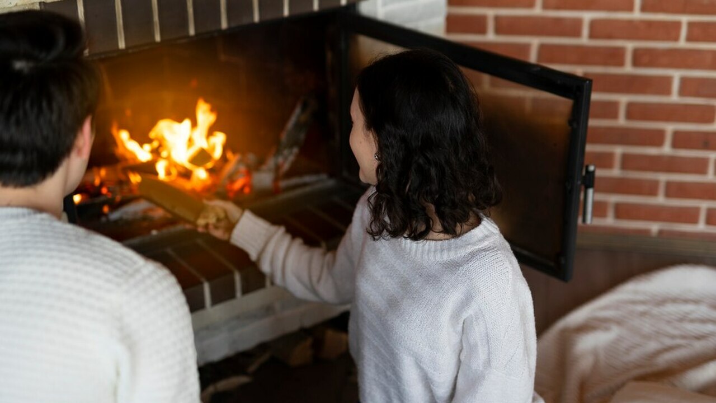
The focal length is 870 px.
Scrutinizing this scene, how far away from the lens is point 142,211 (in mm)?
2266

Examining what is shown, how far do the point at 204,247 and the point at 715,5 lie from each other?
4.99 ft

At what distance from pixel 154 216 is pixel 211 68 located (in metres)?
0.46

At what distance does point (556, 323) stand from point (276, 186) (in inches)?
33.8

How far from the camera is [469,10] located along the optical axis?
8.11 feet

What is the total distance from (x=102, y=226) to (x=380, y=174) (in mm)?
1028

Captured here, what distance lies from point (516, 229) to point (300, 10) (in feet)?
2.39

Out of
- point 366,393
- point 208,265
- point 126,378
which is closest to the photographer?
point 126,378

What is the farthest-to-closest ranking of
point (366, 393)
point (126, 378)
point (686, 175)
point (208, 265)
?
point (686, 175)
point (208, 265)
point (366, 393)
point (126, 378)

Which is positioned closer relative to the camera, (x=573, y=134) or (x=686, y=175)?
(x=573, y=134)

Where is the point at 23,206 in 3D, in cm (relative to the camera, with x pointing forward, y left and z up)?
(109, 42, -1)

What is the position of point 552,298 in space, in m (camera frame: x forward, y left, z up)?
(2.55, -0.57, -0.28)

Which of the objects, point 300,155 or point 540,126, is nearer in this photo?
point 540,126

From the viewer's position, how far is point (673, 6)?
2389 millimetres

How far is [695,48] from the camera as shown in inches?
95.3

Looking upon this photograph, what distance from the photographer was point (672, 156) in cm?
255

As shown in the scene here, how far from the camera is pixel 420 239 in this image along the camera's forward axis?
1472 mm

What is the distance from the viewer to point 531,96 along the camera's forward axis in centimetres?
188

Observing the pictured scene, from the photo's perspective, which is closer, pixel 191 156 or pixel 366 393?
pixel 366 393

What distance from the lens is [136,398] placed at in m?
1.10

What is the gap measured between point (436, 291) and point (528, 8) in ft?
4.11

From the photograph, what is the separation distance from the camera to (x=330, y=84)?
239 centimetres

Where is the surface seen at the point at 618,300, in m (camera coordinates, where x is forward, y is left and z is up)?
(2.47, -0.74, -0.28)
